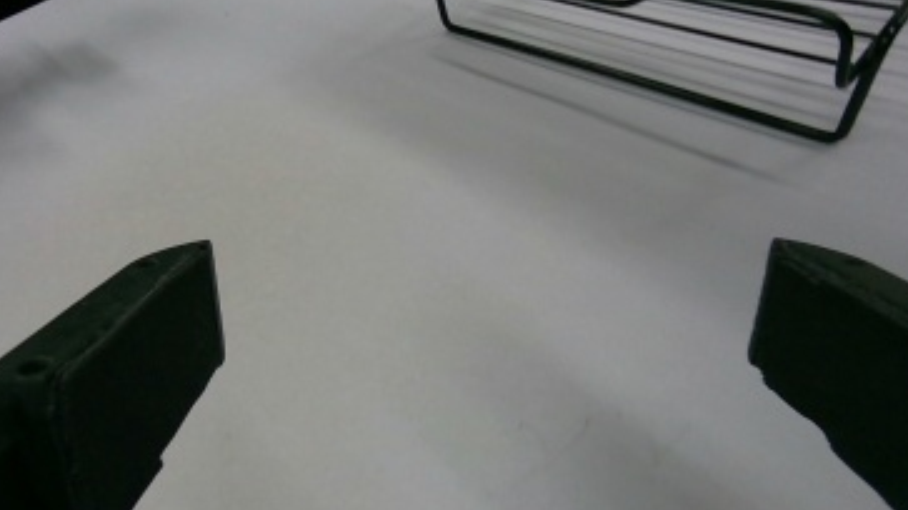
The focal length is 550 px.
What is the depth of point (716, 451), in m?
0.135
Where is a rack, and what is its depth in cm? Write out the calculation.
Location: (739, 13)
Edge pixels: (451, 31), (899, 31)
Apparent span = 899 - 451 = 448 px
Actual span: about 19.4 cm
Depth = focal length * actual span / apparent span = 550 * 19.4 / 448 = 23.8 cm
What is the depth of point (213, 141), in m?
0.284
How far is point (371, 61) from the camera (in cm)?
30.3
